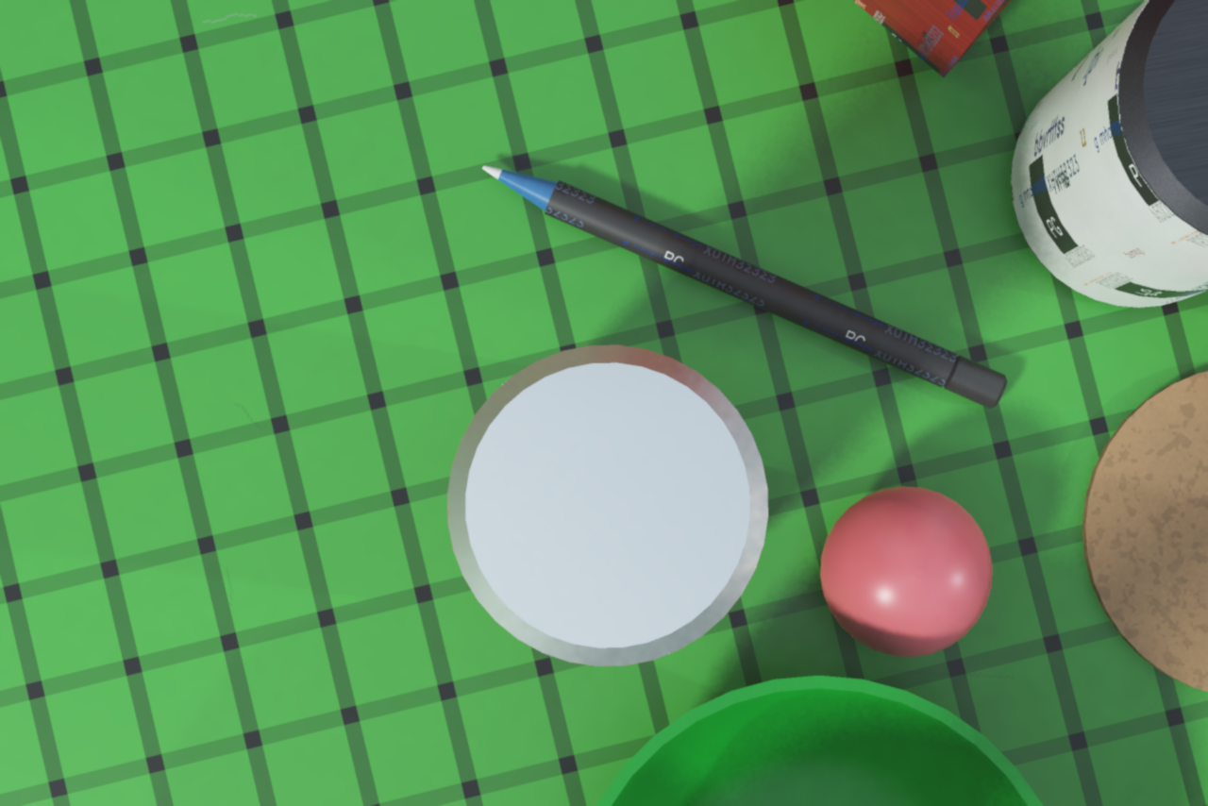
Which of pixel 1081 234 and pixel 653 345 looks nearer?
pixel 1081 234

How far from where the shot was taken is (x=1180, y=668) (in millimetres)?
532

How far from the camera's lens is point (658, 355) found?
0.421 metres

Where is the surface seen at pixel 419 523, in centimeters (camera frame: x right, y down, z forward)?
(-4.8, 3.2, 53.8)

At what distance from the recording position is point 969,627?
19.97 inches

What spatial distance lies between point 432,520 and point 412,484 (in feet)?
0.035

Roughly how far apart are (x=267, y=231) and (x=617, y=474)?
6.56 inches

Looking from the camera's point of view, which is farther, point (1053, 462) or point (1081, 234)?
point (1053, 462)

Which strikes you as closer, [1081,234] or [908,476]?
[1081,234]

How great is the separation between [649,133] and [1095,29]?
122 millimetres

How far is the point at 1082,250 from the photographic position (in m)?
0.497

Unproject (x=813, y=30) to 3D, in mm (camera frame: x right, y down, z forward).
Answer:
(56, -99, 545)

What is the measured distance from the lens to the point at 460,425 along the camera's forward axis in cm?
53.9

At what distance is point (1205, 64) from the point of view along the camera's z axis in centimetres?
42.1

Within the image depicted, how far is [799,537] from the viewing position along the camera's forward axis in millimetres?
538

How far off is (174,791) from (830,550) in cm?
18.2

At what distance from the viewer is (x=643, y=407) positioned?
417mm
